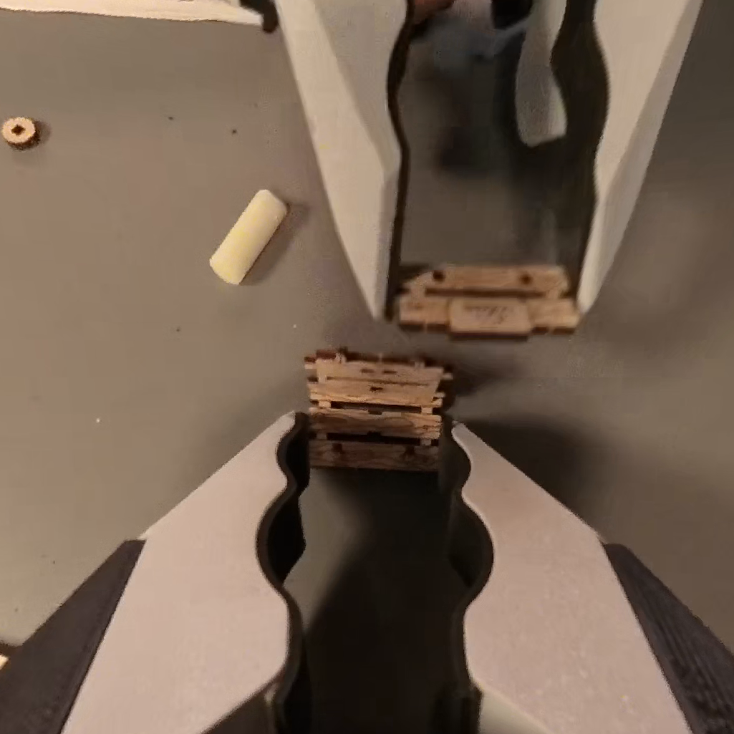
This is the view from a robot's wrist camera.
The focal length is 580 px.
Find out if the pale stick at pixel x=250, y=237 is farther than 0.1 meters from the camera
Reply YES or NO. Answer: YES
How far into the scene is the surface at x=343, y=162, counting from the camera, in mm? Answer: 116 millimeters
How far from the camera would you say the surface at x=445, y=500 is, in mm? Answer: 146 millimeters
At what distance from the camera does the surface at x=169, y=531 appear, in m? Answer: 0.09 meters
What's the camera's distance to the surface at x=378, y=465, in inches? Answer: 6 inches
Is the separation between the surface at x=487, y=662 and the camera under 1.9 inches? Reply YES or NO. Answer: NO
